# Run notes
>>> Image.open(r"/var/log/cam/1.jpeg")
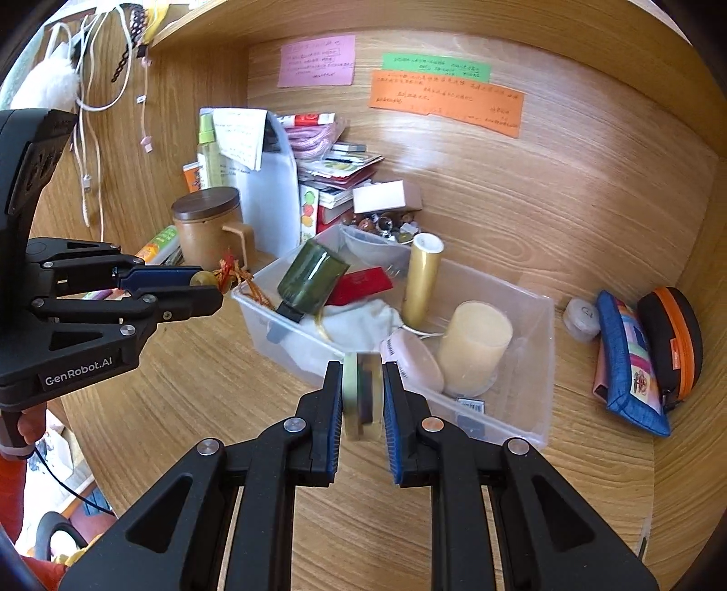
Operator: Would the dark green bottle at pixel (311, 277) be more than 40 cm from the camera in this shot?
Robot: No
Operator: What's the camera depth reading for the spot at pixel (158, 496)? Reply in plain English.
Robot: The spot at pixel (158, 496) has a depth from the camera of 4.2 cm.
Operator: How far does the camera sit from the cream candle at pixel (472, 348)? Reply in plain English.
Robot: Along the camera's viewing axis, the cream candle at pixel (472, 348) is 20.1 cm out.
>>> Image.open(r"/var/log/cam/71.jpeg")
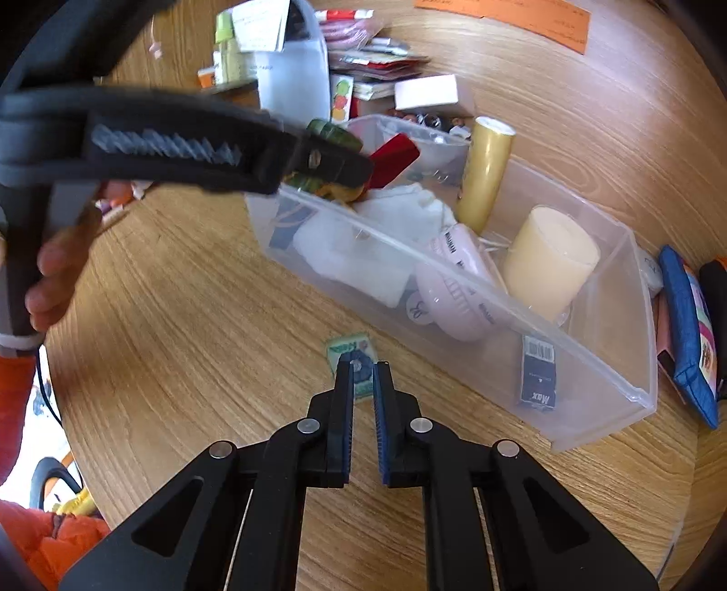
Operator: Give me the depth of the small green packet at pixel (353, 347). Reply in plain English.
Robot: Looking through the camera, the small green packet at pixel (353, 347) is about 15.7 cm away.
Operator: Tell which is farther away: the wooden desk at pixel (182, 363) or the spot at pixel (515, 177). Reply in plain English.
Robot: Measured from the camera, the farther of the wooden desk at pixel (182, 363) and the spot at pixel (515, 177) is the spot at pixel (515, 177).
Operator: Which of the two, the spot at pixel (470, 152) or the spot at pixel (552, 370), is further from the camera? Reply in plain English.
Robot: Measured from the camera, the farther of the spot at pixel (470, 152) and the spot at pixel (552, 370) is the spot at pixel (470, 152).
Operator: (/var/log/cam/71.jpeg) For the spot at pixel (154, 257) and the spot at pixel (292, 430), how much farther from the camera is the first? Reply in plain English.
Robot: Seen from the camera, the spot at pixel (154, 257) lies further off than the spot at pixel (292, 430) by about 13.2 cm.
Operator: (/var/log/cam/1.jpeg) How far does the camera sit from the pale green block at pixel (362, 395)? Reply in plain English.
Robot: The depth of the pale green block at pixel (362, 395) is 10.0 cm.
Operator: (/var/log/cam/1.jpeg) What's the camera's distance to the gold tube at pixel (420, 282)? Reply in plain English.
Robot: The gold tube at pixel (420, 282) has a depth from the camera of 24.2 cm.
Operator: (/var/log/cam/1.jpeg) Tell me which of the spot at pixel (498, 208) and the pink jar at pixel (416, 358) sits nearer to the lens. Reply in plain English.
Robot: Weighing the spot at pixel (498, 208) against the pink jar at pixel (416, 358) for camera distance, the nearer is the pink jar at pixel (416, 358).
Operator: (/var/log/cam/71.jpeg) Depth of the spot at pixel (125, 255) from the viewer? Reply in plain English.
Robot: The distance from the camera to the spot at pixel (125, 255) is 20.7 cm.
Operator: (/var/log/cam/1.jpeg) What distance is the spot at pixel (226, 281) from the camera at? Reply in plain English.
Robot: From the look of it, the spot at pixel (226, 281) is 16.2 cm from the camera.
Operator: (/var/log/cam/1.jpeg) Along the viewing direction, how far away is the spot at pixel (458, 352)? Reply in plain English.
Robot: The spot at pixel (458, 352) is at a depth of 21.0 cm.
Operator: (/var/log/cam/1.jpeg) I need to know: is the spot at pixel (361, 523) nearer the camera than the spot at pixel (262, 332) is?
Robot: Yes
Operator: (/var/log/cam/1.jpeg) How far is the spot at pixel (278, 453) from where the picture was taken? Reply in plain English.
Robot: Measured from the camera, the spot at pixel (278, 453) is 6.4 cm away.
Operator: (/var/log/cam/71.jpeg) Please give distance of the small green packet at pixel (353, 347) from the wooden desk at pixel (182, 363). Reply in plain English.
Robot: The wooden desk at pixel (182, 363) lies at a distance from the small green packet at pixel (353, 347) of about 10.9 cm.
